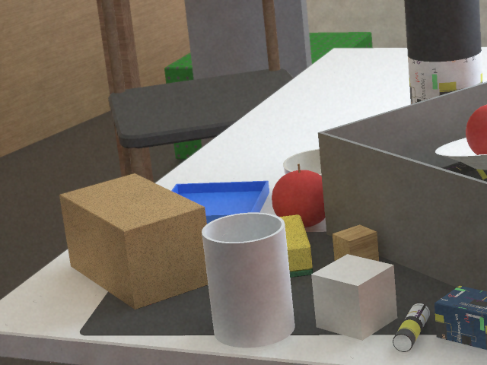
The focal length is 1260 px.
1. Estimate depth: the battery seen at (411, 328). Answer in m.
approximately 1.13 meters
2. Work out which of the mug seen at (249, 279) and the point at (184, 48) is closer to the camera.
the mug seen at (249, 279)
3. Along the viewing direction, how far away is the block seen at (356, 242)? Answer in m.
approximately 1.30 meters
4. Let me check the distance from the mug seen at (249, 279) to the block seen at (356, 242). Answer in m.
approximately 0.19 meters
5. How far into the scene is the point at (24, 322), counting from the camera? Answer in m.
approximately 1.28 meters
